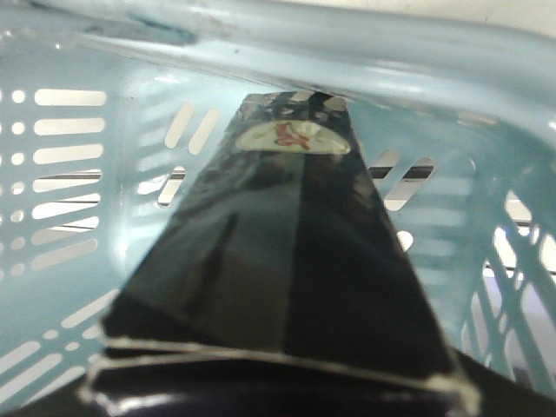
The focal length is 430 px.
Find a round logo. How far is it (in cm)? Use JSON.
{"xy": [290, 135], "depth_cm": 11.8}
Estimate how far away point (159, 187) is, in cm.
27.7
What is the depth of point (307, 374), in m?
0.052
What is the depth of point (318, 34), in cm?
7.0
